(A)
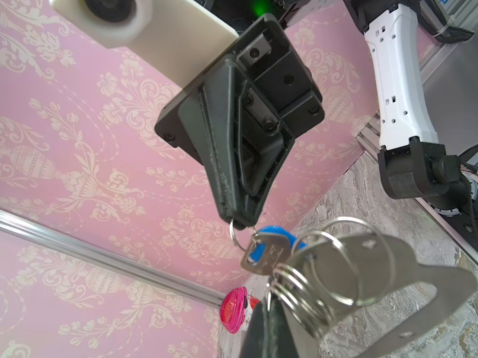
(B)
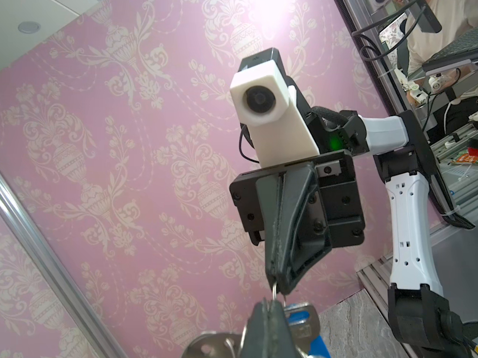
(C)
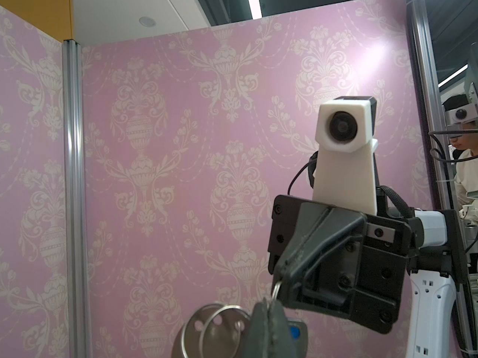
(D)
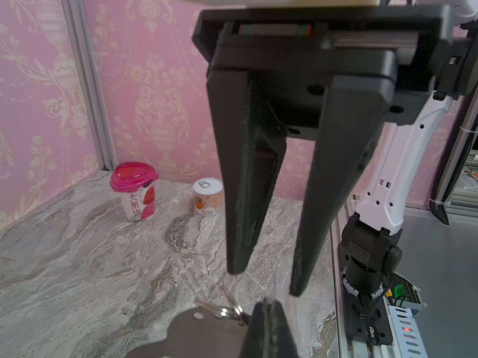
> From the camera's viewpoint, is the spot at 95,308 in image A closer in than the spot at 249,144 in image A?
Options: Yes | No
No
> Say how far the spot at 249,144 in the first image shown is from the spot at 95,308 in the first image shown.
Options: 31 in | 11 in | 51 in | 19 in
31 in
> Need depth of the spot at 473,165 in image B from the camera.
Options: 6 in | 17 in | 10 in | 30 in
30 in
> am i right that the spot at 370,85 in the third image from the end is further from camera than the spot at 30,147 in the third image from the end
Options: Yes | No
No
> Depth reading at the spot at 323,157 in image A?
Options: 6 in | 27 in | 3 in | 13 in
27 in
